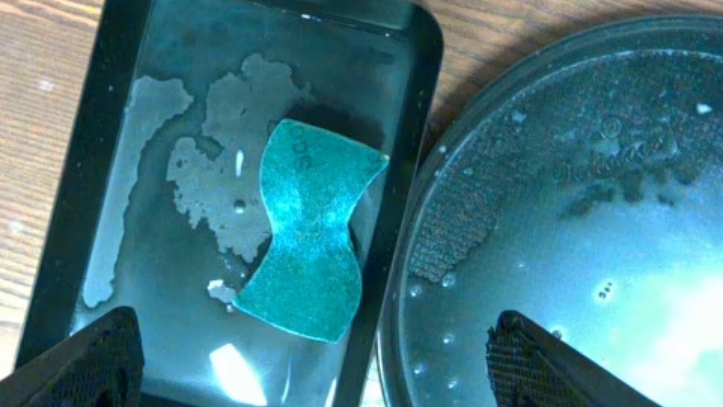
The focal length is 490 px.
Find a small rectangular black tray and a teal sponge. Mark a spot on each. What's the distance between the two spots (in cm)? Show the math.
Small rectangular black tray: pixel (86, 192), depth: about 28.4 cm
Teal sponge: pixel (309, 229), depth: about 27.4 cm
Difference across the image: about 13.1 cm
Depth difference = 28.4 - 27.4 = 1.0 cm
Distance = sqrt(difference across the image^2 + depth difference^2) = sqrt(13.1^2 + 1.0^2) = 13.1 cm
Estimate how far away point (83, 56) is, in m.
0.306
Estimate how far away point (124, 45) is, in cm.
28.8
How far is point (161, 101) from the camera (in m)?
0.304
